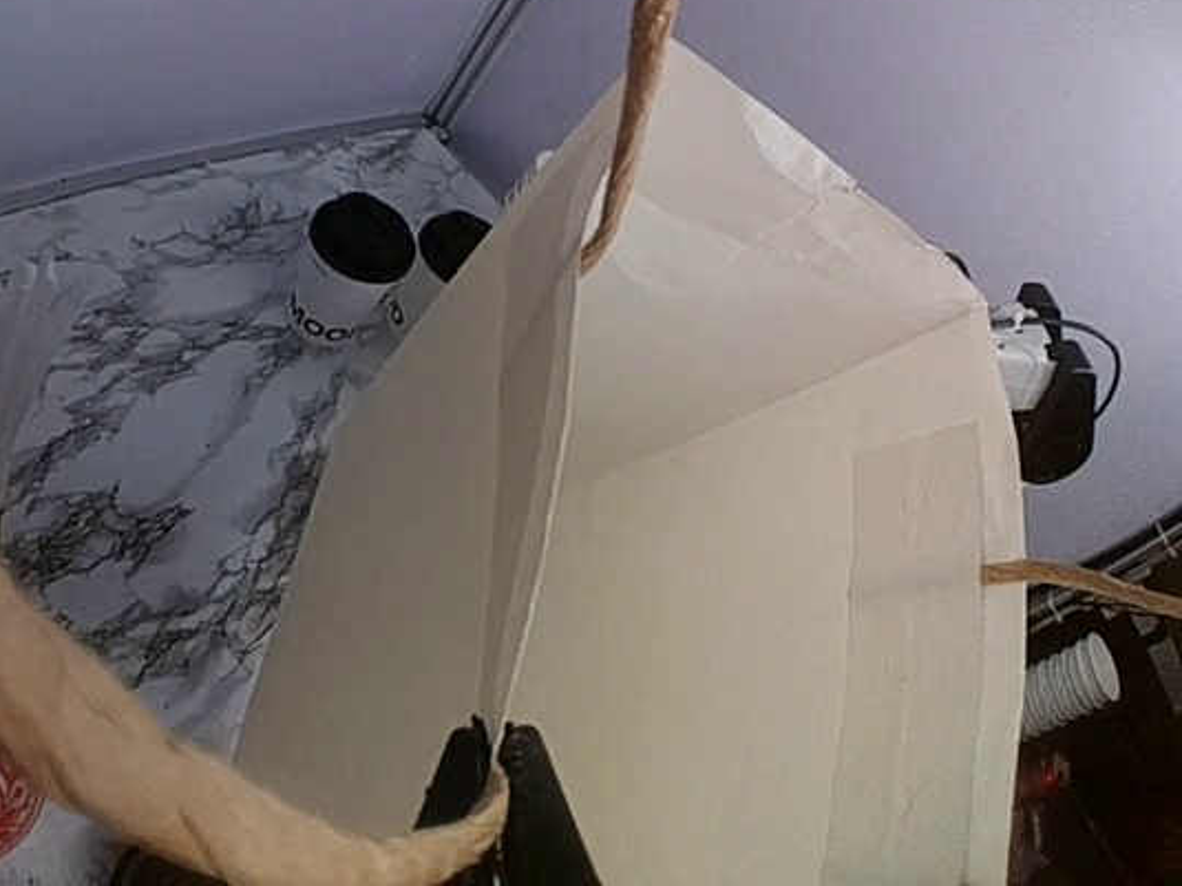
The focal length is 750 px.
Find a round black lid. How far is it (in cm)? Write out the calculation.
Position in the image: (359, 235)
Opposite edges: (316, 210), (409, 265)
Apparent size = sqrt((409 - 316)^2 + (265 - 210)^2) = 108 px
Actual size ≈ 8.7 cm
Depth = focal length * actual size / apparent size = 750 * 8.7 / 108 = 60.4 cm
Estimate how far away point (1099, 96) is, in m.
0.538
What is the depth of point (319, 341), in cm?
64.1
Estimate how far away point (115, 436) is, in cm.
49.8
